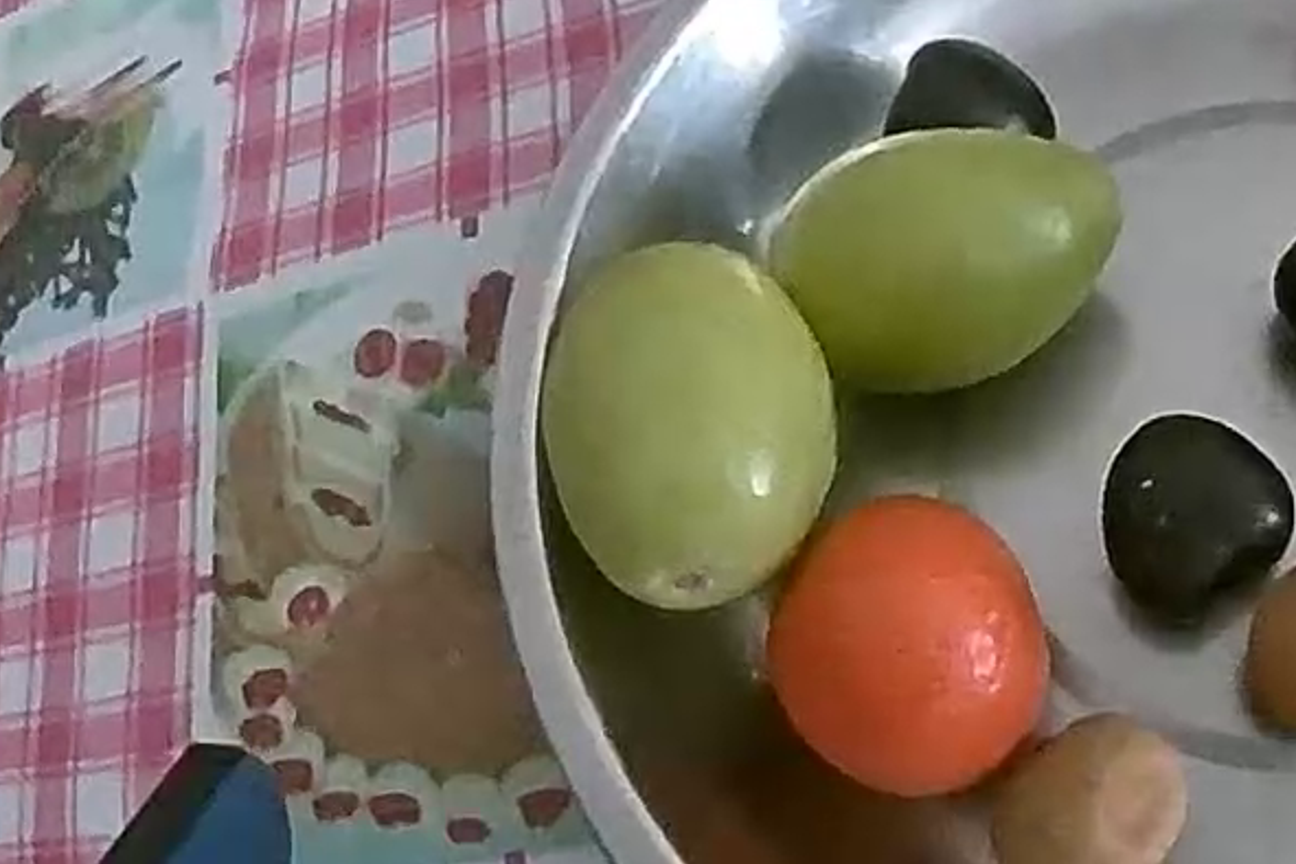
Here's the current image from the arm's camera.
Looking at the picture, what's the actual width of the orange fruit at pixel <904, 643> (cm)? A rough figure will do. Say it as you would aloud. Three centimetres.
Checking: how far is the orange fruit at pixel <904, 643> from my camera right now (cm)? A rough figure will do. Say it as you would aloud. Sixteen centimetres.
